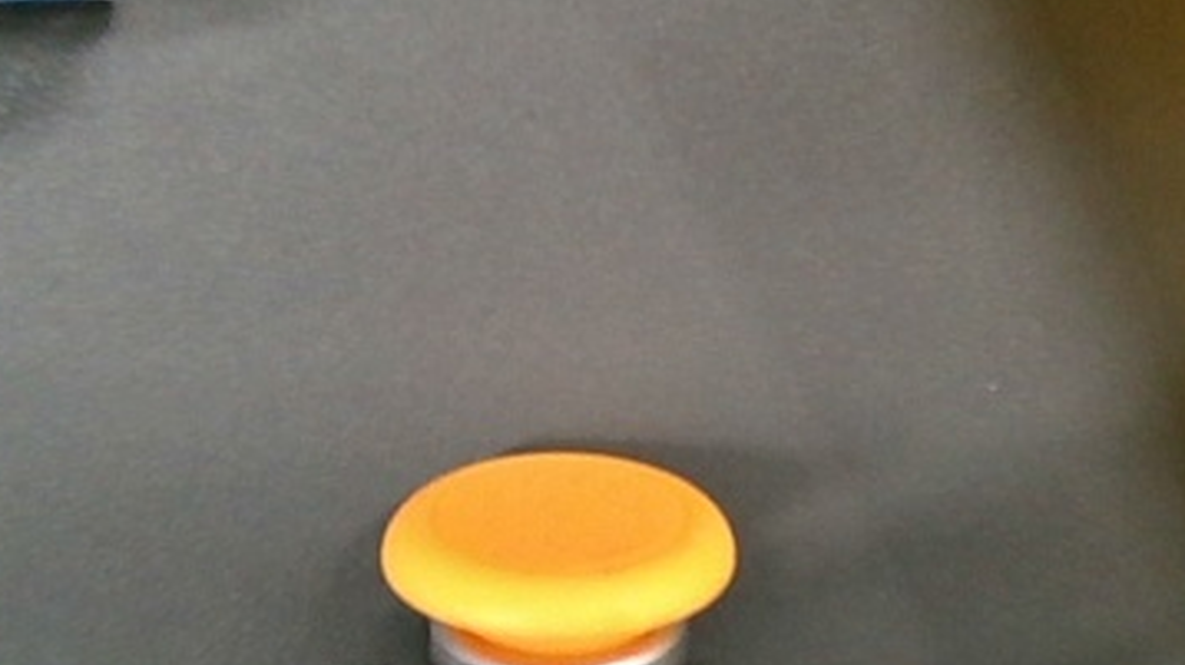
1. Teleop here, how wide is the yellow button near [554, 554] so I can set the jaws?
3.9 centimeters
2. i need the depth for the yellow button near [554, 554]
14.1 centimeters
